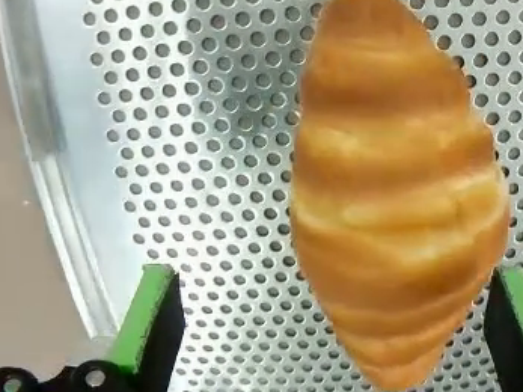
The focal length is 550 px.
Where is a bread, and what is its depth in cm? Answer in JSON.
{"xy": [398, 211], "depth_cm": 14.4}
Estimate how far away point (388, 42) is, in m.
0.145
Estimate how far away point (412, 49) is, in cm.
14.6
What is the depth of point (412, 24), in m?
0.151
